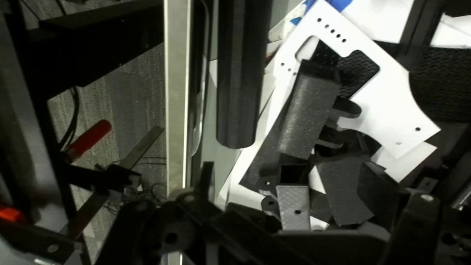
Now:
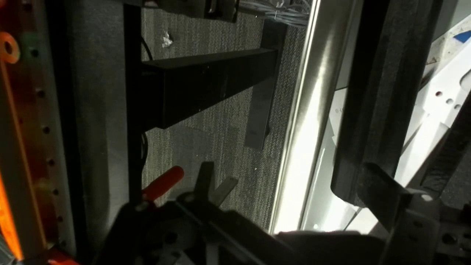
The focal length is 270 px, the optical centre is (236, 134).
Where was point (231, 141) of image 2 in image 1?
hidden
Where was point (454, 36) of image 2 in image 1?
[290, 20]
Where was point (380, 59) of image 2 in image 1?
[230, 43]
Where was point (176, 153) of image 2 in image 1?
[115, 100]
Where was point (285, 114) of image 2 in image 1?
hidden
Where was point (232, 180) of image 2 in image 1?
[158, 129]
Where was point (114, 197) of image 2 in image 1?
[35, 156]
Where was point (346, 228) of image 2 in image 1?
[235, 162]
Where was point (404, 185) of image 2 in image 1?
[267, 130]
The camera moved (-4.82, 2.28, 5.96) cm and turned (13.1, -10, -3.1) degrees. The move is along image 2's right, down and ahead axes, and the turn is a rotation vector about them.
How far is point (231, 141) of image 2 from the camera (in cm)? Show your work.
Match in image 1: hidden, so can't triangulate
Estimated depth ≈ 107.0 cm
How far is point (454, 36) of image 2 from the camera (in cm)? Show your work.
Match in image 1: (290, 20)
Lens distortion: small
Without the rotation = (290, 20) rotated by (-13.1, 10, 3.1) degrees = (341, 88)
Shift in x = 341 − 454 = -113 px
Pixels from centre = 341 − 236 = 105 px
Depth = (focal length × move right − pixels from centre × move ahead) / shift = (270 × (-4.82) − 105 × 5.96) / (-113) = (-1301.4 − 625.8) / (-113) = -1927.2 / (-113) = 17.1 cm
